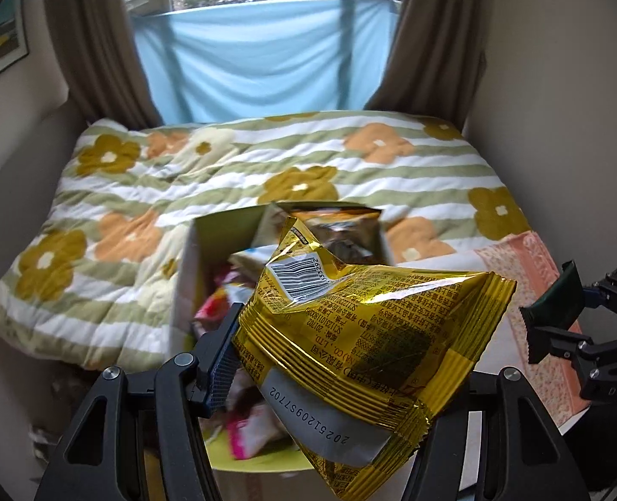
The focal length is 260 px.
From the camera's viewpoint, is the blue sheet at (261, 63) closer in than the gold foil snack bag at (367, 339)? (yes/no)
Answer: no
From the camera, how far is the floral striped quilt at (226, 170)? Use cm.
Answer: ~90.5 centimeters
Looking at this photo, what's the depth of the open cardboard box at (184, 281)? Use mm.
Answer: ~303 millimeters
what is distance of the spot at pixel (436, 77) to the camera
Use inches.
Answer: ~42.0 inches
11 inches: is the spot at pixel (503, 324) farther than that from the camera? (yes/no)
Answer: yes
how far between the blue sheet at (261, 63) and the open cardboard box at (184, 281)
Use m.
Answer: ~1.314 meters
